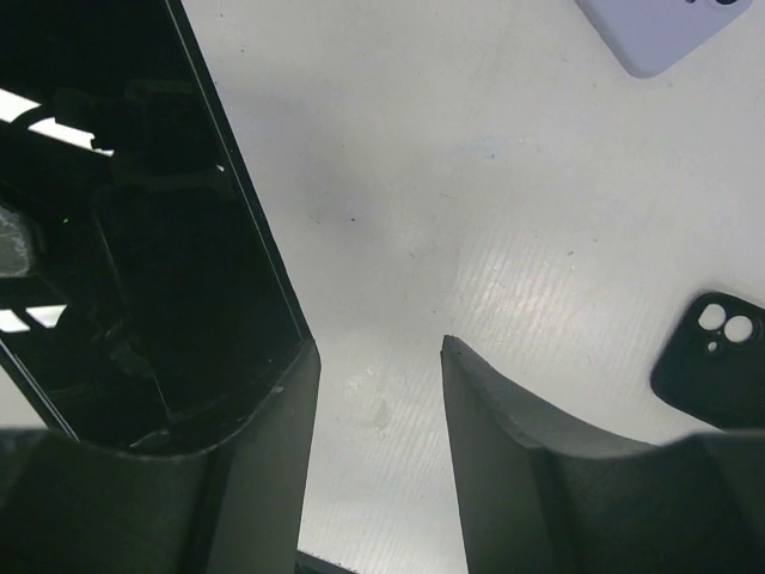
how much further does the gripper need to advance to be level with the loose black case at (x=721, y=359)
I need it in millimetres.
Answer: around 67 millimetres
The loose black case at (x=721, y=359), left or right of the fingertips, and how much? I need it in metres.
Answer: right: 0.207 metres
